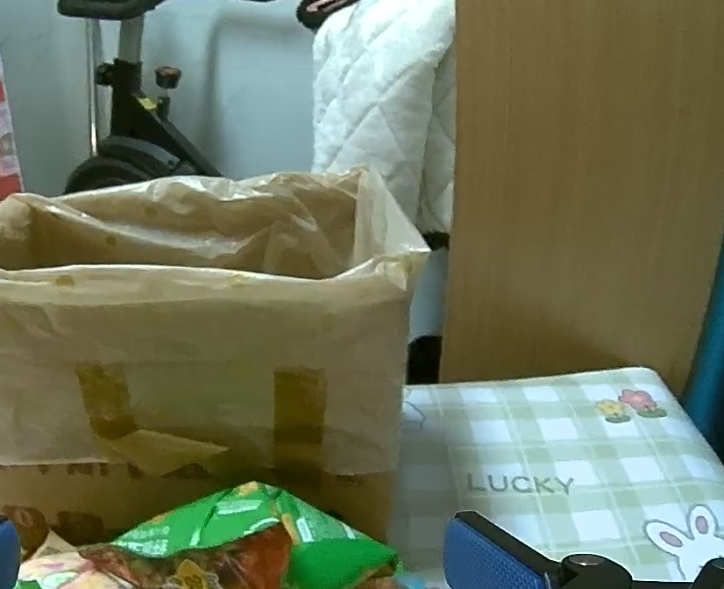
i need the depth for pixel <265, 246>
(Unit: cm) Its depth is about 55.4 centimetres.
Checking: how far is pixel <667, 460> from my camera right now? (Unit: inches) I'd estimate 21.9 inches.
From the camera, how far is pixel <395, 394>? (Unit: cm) Pixel <395, 394> sits about 38.8 centimetres away.
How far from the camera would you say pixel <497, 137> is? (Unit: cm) Maybe 72.9 centimetres.
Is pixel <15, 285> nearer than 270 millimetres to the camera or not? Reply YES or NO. NO
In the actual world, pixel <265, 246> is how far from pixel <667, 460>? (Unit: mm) It comes to 410 millimetres.
